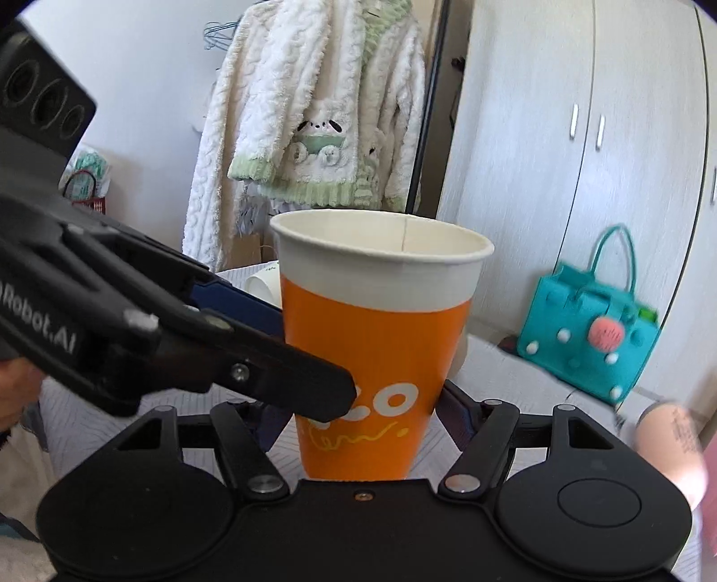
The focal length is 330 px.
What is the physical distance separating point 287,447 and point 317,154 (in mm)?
631

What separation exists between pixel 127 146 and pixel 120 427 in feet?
4.237

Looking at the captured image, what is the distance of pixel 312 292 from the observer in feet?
0.295

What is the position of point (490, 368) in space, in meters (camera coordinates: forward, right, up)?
(0.323, 0.134, -0.058)

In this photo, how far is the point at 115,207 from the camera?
1017 mm

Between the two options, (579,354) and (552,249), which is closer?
(579,354)

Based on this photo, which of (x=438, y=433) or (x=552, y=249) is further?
(x=552, y=249)

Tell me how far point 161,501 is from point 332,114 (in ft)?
2.405

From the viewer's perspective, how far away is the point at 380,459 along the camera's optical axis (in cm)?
11.9

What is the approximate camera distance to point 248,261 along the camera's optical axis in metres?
1.377

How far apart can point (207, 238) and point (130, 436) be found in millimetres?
901

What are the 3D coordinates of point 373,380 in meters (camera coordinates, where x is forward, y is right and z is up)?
(0.101, 0.004, -0.021)

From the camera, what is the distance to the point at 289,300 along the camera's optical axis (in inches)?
3.89

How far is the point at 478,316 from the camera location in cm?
89.5

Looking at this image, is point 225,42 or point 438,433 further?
point 225,42

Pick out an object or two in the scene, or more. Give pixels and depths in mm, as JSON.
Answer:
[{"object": "knitted garment", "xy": [313, 113], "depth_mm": 610}]

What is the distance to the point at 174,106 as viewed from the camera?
3.282 feet

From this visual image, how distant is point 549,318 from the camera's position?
61.3cm
